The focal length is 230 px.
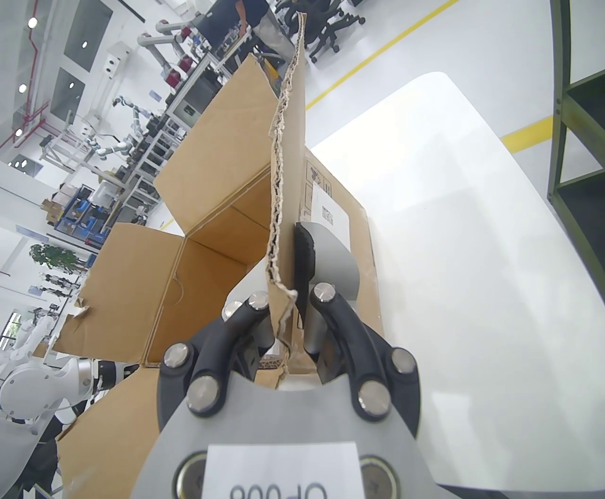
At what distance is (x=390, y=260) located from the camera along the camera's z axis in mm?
310

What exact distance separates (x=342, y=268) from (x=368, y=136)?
0.438 metres

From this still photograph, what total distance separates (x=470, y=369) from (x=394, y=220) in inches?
7.95

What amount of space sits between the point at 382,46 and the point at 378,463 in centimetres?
269.7

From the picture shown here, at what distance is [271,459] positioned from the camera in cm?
4.8

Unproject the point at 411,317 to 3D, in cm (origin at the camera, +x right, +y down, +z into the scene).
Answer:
(14.4, 8.4, 26.2)

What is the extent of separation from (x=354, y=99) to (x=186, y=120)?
8.775 ft

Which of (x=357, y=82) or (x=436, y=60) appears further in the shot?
(x=357, y=82)

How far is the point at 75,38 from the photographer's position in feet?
13.222

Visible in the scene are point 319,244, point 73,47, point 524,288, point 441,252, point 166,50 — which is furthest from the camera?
point 73,47

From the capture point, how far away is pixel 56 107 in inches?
184.93

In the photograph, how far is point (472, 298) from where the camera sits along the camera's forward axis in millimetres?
227

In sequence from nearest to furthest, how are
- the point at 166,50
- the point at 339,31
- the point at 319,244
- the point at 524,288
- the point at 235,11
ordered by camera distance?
the point at 319,244 < the point at 524,288 < the point at 235,11 < the point at 339,31 < the point at 166,50

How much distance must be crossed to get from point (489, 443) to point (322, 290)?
0.773ft

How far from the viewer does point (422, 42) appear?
1532 millimetres

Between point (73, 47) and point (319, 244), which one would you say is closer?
point (319, 244)

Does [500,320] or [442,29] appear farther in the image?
[442,29]

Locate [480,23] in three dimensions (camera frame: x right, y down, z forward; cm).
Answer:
(122.6, -142.9, 123.3)

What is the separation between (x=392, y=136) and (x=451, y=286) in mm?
295

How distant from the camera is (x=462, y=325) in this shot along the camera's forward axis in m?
0.224

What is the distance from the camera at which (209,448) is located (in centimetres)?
4.9

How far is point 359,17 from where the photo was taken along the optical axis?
2.355 meters

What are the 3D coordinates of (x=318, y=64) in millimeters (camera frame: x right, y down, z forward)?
(338, -2187, 2590)
